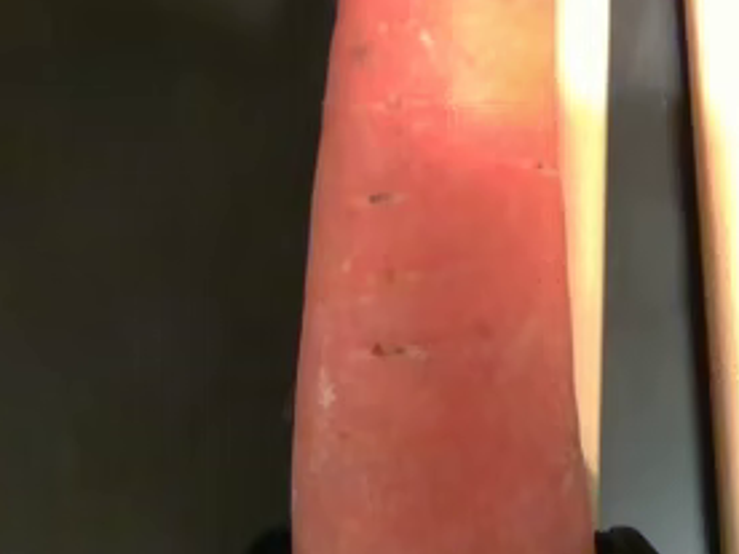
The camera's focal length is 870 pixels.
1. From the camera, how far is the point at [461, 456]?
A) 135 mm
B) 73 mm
B
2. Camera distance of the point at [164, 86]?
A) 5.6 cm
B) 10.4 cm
B
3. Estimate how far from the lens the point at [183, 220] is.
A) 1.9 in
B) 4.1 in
B
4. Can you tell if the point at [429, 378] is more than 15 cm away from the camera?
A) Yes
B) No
B
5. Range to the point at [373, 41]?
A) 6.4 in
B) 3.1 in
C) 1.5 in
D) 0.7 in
B
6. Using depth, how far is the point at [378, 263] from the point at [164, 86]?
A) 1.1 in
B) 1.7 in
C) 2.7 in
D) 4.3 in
B
